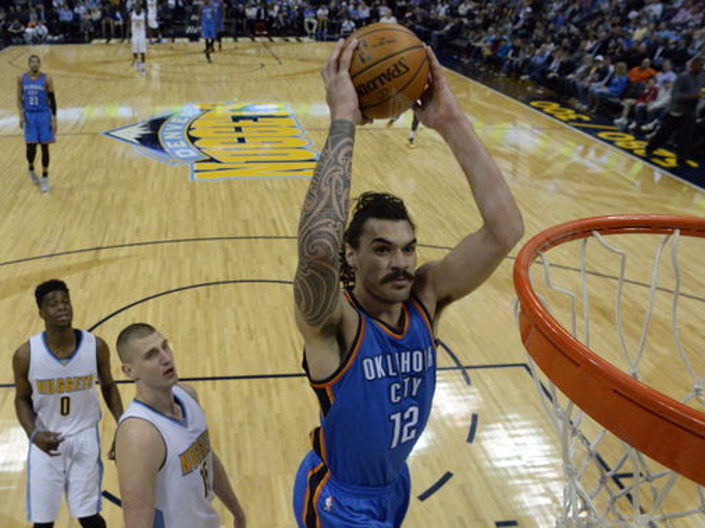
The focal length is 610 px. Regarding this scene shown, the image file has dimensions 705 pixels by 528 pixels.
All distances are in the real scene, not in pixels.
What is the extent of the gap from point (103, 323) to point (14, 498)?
1.82 m

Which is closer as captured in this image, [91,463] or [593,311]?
[91,463]

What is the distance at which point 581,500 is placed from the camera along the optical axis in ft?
7.53

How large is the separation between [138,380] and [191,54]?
1845cm

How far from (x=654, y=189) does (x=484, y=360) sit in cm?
565

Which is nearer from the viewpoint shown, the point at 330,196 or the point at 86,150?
the point at 330,196

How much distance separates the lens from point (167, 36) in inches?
898

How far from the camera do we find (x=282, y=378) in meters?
4.57

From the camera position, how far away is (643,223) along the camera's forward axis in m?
2.60

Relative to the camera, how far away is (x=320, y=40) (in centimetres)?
2324

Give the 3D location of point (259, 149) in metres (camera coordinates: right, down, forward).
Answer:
(-1.53, -1.88, 10.09)

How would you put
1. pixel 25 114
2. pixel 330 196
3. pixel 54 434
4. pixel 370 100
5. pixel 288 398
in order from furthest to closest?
pixel 25 114, pixel 288 398, pixel 54 434, pixel 370 100, pixel 330 196

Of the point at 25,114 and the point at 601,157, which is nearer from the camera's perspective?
the point at 25,114

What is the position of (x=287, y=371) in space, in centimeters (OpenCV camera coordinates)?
(-50, 82, 465)

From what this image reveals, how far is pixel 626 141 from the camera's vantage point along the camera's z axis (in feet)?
38.1

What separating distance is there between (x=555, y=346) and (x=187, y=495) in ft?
4.92

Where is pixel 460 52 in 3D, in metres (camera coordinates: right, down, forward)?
(3.76, -7.35, 21.34)

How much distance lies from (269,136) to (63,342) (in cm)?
823

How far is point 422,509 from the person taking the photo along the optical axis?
11.5 ft

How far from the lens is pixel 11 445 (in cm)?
382

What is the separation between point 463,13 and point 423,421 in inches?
924

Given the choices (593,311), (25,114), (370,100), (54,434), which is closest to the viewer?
(370,100)

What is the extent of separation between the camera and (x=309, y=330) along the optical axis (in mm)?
1687
